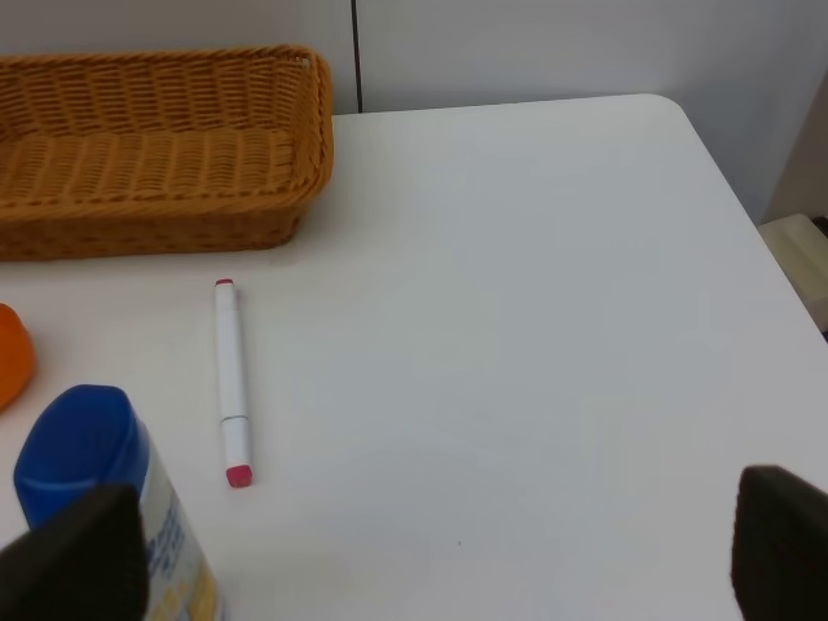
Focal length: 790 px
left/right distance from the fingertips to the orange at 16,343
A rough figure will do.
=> Maybe 22 cm to the left.
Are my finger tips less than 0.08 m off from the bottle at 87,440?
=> Nope
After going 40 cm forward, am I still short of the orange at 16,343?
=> Nope
